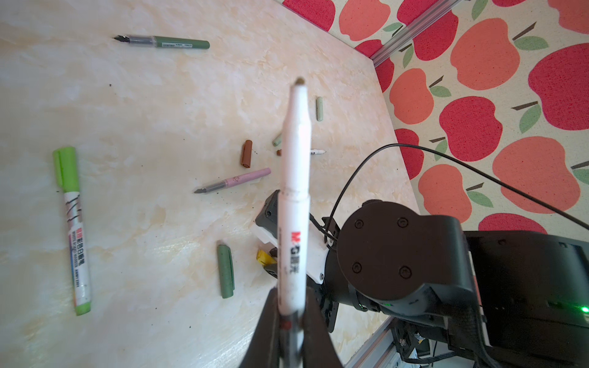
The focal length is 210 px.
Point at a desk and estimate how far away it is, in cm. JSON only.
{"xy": [127, 127], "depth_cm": 23.7}
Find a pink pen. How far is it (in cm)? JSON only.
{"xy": [242, 178], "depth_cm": 30.0}
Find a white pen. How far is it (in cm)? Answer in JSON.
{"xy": [294, 191], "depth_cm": 6.4}
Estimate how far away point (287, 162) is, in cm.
6.3
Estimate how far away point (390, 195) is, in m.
0.588
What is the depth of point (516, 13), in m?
0.548
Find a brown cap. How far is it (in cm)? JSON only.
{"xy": [246, 153], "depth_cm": 31.5}
